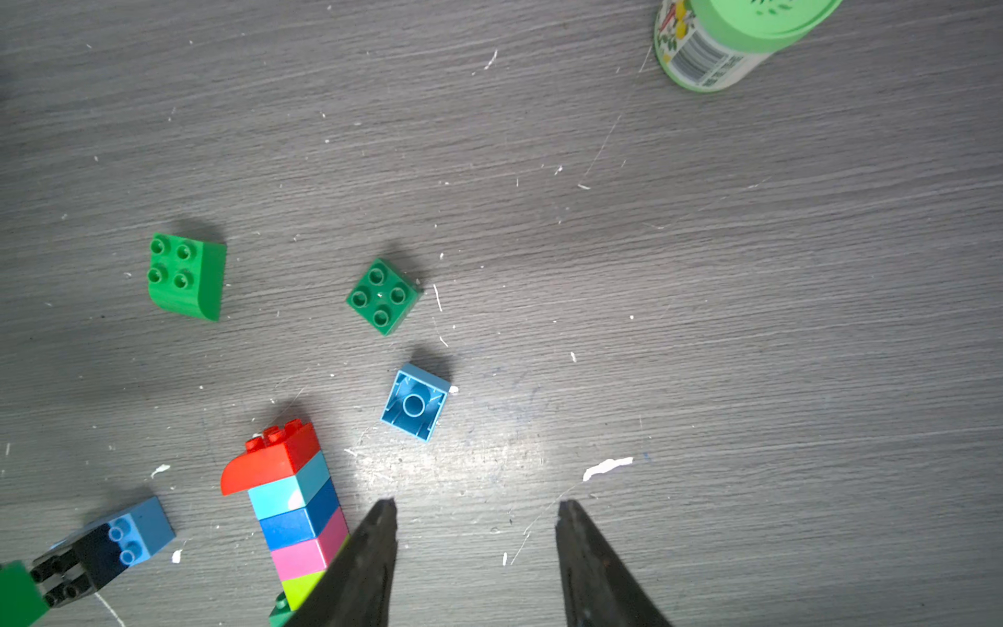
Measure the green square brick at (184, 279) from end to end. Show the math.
Real size ≈ 4.3 cm
Edge pixels: (179, 313), (191, 240)
Size in the image = √((191 − 179)² + (313 − 240)²) = 74 px
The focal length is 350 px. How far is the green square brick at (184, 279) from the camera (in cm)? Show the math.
Depth = focal length × real size / size in the image = 350 × 4.3 / 74 = 20.3 cm
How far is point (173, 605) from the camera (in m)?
0.257
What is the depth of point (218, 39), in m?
0.217
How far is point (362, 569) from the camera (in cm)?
6.9
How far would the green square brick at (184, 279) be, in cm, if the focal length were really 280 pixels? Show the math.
Depth = focal length × real size / size in the image = 280 × 4.3 / 74 = 16.3 cm
